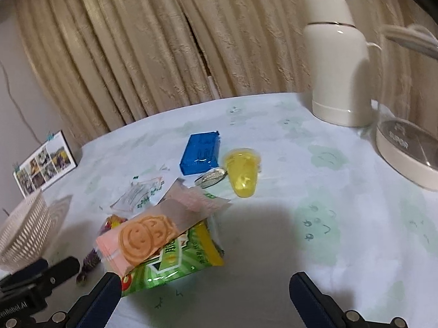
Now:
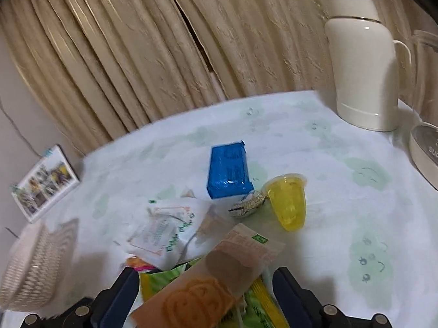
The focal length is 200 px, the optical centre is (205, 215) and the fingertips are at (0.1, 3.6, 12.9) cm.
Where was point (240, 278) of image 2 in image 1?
[184, 217]
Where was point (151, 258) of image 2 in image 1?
[125, 215]
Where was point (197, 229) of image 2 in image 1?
[165, 193]
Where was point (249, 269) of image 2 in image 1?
[193, 212]
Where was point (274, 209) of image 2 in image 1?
[229, 179]
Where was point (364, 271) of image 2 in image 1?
[307, 231]
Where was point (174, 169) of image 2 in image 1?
[159, 153]
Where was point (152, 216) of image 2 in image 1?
[133, 186]
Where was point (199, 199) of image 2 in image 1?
[171, 172]
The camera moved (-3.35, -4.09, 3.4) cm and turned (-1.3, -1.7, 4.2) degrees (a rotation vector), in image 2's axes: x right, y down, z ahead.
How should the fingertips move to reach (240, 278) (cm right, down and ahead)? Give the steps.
Match in image 1: (184, 217)
Lens distortion: small
Without the rotation = (184, 217) rotated by (1.3, 1.7, -4.2) degrees = (190, 214)
Disparity in y = 214 − 278 = -64 px
Pixels from centre = 214 − 215 = -1 px
Depth = (focal length × move down − pixels from centre × move ahead) / disparity = (200 × (-4.09) − (-1) × 3.4) / (-64) = (-818 − (-3.4)) / (-64) = -814.6 / (-64) = 12.7 cm
Right of the camera ≈ 2.4 cm
Down from the camera ≈ 4.2 cm
Offset = (right, down, depth) − fingertips = (2.4, 4.2, 12.7) − (0.1, 3.6, 12.9) = (2.3, 0.6, -0.2) cm
Between the fingers? maybe
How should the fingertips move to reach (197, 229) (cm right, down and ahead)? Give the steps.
Match in image 1: (165, 193)
Lens distortion: small
Without the rotation = (165, 193) rotated by (1.3, 1.7, -4.2) degrees = (169, 191)
Disparity in y = 191 − 229 = -38 px
Pixels from centre = 191 − 215 = -24 px
Depth = (focal length × move down − pixels from centre × move ahead) / disparity = (200 × (-4.09) − (-24) × 3.4) / (-38) = (-818 − (-81.6)) / (-38) = -736.4 / (-38) = 19.4 cm
Right of the camera = (x − centre x) × depth / focal length = (197 − 205) × 19.4 / 200 = -0.8 cm
Down from the camera = (y − centre y) × depth / focal length = (229 − 215) × 19.4 / 200 = 1.4 cm
Offset = (right, down, depth) − fingertips = (-0.8, 1.4, 19.4) − (0.1, 3.6, 12.9) = (-0.9, -2.2, 6.5) cm
Between the fingers? no
